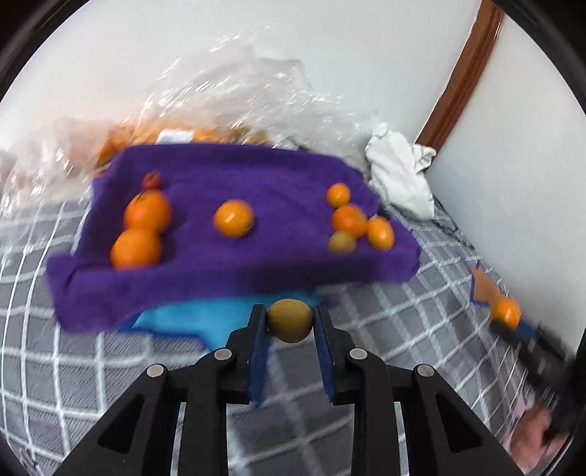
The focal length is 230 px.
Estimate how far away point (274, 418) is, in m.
0.117
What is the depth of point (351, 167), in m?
0.334
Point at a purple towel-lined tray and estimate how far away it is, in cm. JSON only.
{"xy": [245, 266], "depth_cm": 15.0}
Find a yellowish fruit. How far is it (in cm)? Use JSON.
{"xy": [289, 319], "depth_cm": 11.3}
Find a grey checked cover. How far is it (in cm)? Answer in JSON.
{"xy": [399, 318], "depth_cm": 20.2}
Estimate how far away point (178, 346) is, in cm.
13.2
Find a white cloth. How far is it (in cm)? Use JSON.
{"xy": [397, 162], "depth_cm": 34.5}
